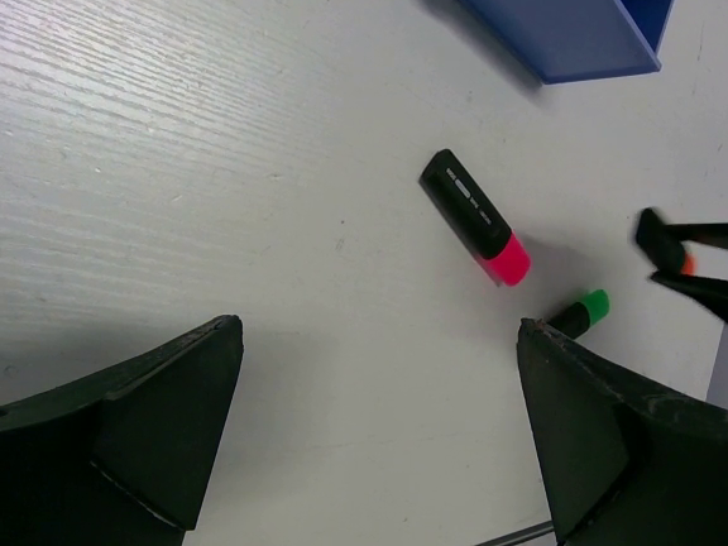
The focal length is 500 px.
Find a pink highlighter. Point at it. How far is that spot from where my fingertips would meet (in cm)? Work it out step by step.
Where the fingertips would meet: at (377, 329), depth ≈ 14.9 cm
Pink highlighter: at (448, 183), depth ≈ 28.1 cm
Ahead = object depth - fingertip depth = 28.1 - 14.9 = 13.2 cm
Right of the fingertips ≈ 3.5 cm
Down from the fingertips ≈ -6.8 cm
Straight-line distance = √(ahead² + right² + down²) = √(13.2² + 3.5² + (-6.8)²) = 15.3 cm
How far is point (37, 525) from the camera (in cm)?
6.7
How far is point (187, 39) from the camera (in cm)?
19.3
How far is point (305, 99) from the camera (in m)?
0.229
